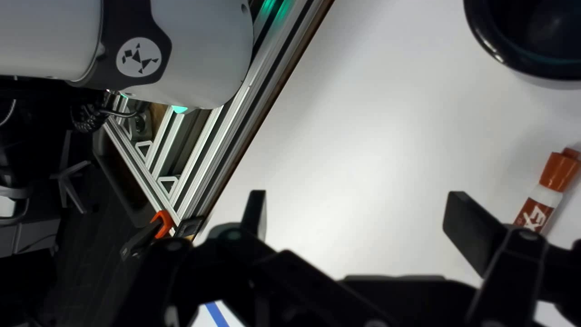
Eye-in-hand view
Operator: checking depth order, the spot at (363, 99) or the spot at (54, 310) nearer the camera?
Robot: The spot at (363, 99) is nearer the lens.
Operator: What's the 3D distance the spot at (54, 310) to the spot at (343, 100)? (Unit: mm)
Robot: Looks like 3828 mm.
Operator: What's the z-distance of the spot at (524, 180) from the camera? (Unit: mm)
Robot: The camera is 246 mm from the spot at (524, 180).
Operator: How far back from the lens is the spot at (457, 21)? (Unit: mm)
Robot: I'd say 263 mm.
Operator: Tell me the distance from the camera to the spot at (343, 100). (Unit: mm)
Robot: 331 mm from the camera.
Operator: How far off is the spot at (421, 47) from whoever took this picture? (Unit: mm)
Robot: The spot at (421, 47) sits about 282 mm away.
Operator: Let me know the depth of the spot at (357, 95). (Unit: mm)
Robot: That's 321 mm.
